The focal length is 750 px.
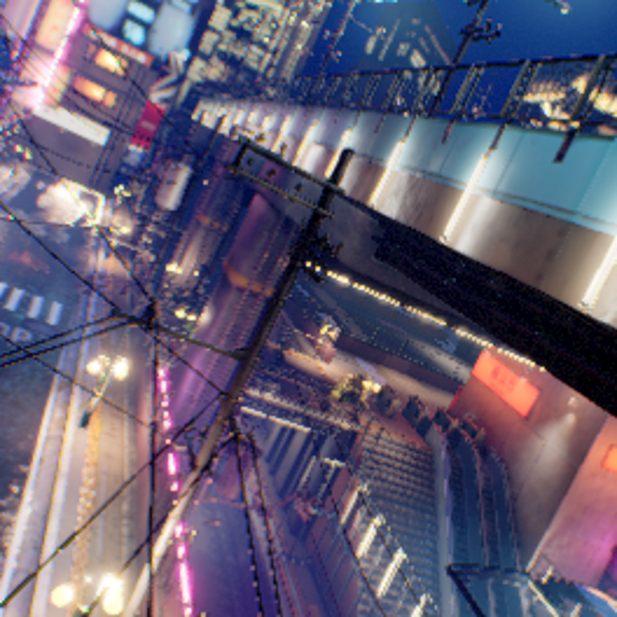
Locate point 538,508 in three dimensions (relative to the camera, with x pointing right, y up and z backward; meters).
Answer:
(10.88, -9.33, -33.46)

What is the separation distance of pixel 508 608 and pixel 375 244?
17594 mm

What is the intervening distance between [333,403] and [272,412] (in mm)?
3183

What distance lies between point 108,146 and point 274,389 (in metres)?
44.3

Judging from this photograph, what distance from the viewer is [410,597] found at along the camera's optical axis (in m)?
29.9

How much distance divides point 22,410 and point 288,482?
18.9m

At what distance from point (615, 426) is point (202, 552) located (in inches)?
752

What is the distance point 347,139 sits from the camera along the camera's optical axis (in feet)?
77.6

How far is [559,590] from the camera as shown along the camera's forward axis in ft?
77.9

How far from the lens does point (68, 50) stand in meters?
68.4

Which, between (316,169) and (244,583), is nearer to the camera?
(316,169)

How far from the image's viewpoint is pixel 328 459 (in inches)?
1280

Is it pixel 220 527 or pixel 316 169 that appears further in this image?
pixel 220 527

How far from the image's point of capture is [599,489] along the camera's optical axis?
107 ft

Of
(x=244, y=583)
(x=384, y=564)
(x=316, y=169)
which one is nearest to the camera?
(x=316, y=169)

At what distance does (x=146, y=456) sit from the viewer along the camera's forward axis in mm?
21020

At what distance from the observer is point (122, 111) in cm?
7012

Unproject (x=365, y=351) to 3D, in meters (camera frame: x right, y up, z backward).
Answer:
(4.17, -2.92, -49.98)

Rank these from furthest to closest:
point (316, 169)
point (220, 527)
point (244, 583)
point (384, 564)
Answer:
point (220, 527)
point (244, 583)
point (384, 564)
point (316, 169)

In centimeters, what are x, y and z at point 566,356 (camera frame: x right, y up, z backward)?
(532, -98, -1461)

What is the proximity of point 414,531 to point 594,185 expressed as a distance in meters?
24.4

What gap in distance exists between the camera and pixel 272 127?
36.5 m
